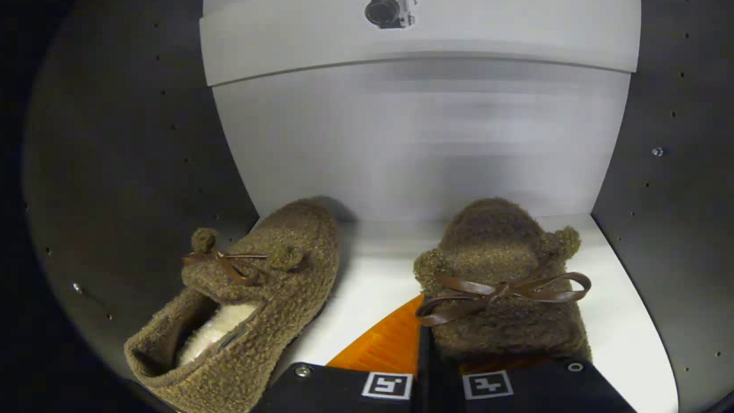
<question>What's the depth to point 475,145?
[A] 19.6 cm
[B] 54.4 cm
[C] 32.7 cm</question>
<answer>A</answer>
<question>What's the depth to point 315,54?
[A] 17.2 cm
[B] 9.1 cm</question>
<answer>A</answer>
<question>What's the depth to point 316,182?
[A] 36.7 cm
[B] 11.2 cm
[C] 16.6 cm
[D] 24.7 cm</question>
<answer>D</answer>
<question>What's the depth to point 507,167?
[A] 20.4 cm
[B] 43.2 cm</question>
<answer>A</answer>
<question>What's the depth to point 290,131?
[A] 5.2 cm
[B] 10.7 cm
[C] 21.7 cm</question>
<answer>C</answer>
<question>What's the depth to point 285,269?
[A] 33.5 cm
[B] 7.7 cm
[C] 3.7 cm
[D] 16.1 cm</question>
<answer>D</answer>
